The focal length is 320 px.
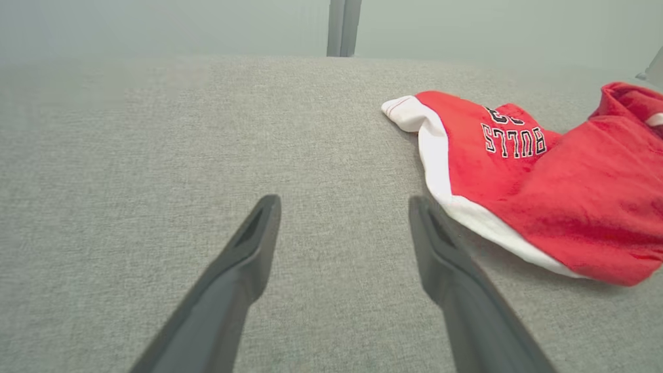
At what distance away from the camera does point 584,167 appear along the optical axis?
0.698 ft

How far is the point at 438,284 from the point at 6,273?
0.773 ft

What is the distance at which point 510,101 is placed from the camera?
372mm

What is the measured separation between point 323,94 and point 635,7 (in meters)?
1.027

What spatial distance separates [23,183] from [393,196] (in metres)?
0.268

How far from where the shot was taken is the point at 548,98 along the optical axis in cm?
39.3

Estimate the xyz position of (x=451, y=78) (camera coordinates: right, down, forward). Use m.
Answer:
(0.155, -0.139, 0.411)

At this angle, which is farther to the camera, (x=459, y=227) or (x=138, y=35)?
(x=138, y=35)

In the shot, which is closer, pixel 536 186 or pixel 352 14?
pixel 536 186

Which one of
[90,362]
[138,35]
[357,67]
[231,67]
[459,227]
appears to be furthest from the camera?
[138,35]

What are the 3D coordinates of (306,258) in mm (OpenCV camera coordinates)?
(-15, 45, 200)

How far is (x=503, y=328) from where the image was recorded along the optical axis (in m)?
0.062

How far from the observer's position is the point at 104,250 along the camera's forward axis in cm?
19.1

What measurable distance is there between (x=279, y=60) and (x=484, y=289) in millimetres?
402

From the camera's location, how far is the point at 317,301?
0.184m

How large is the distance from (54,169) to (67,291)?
0.110 metres

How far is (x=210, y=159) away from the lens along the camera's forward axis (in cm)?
25.2

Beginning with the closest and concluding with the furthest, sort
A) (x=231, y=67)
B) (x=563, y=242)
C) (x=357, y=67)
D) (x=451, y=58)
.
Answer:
(x=563, y=242), (x=231, y=67), (x=357, y=67), (x=451, y=58)

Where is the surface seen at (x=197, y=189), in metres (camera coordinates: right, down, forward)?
(-0.096, 0.002, 0.229)

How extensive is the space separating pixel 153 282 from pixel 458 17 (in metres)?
0.848

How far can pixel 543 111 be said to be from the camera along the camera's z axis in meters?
0.361

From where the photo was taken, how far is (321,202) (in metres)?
0.232

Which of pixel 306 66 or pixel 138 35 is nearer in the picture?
pixel 306 66
